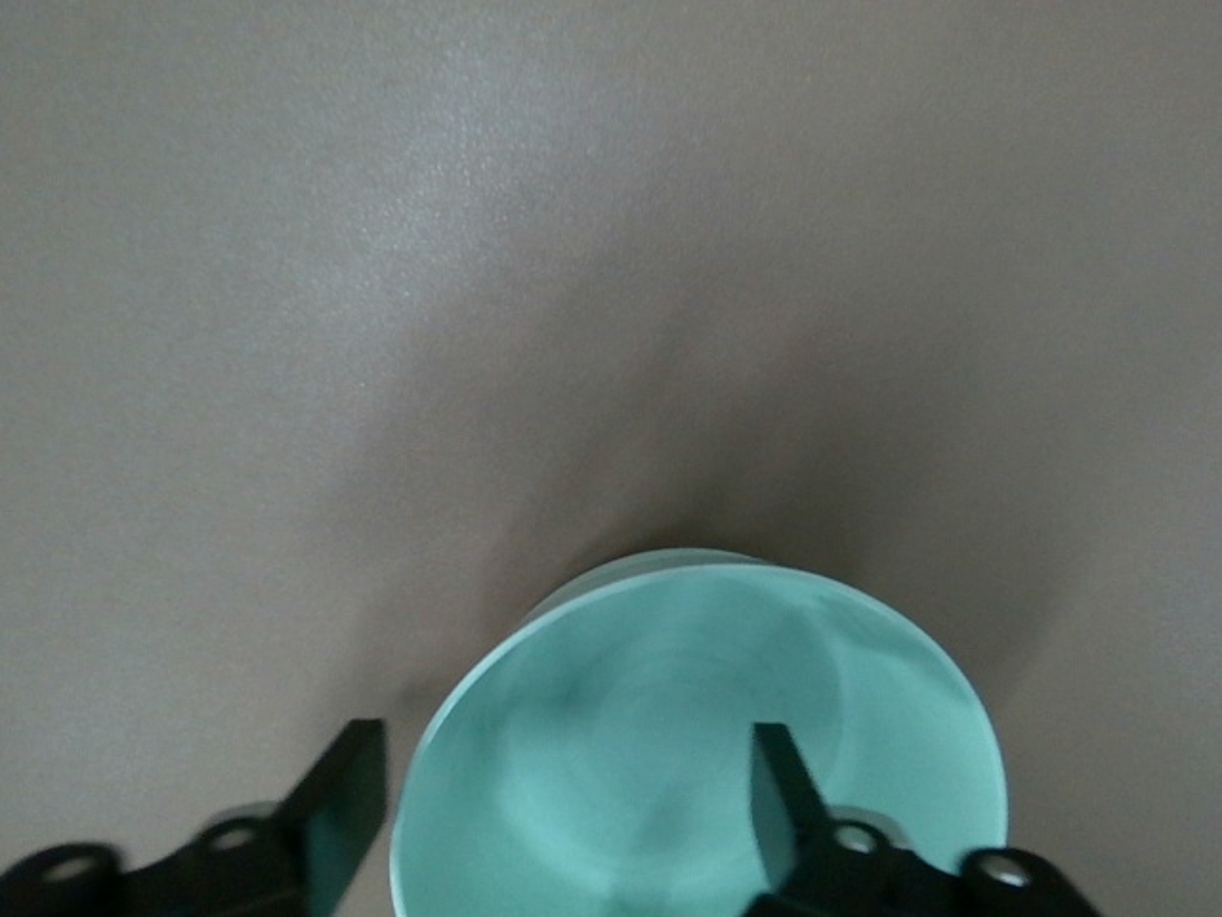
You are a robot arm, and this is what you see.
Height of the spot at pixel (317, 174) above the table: 0mm
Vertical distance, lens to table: 163mm
